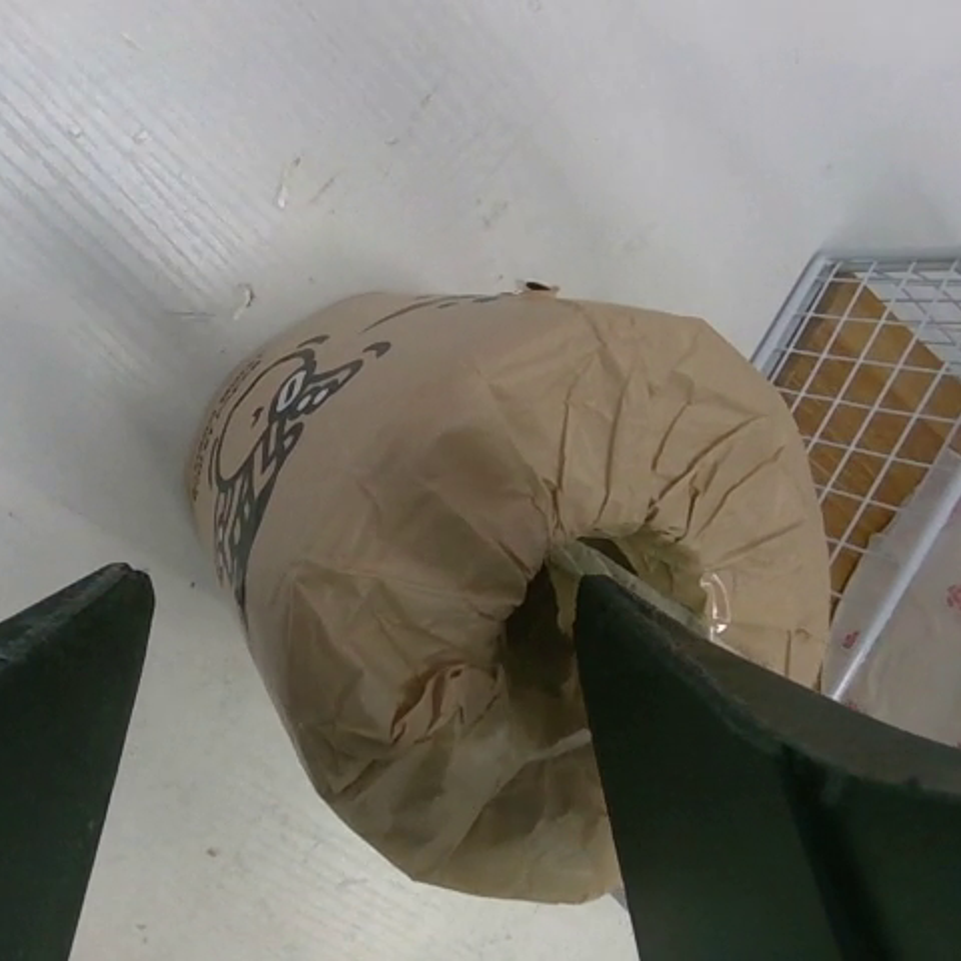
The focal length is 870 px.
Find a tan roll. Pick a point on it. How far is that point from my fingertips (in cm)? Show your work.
Where the fingertips would meet: pixel (357, 590), depth ≈ 14.9 cm
Tan roll: pixel (507, 521), depth ≈ 12.6 cm
Forward = object depth − fingertip depth = 12.6 − 14.9 = -2.3 cm
Right of the fingertips ≈ 2.3 cm
Down from the fingertips ≈ -1.3 cm
Straight-line distance = √(forward² + right² + down²) = √((-2.3)² + 2.3² + (-1.3)²) = 3.5 cm
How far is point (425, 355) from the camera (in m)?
0.13
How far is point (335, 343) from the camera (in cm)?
16.7
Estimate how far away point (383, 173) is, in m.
0.22
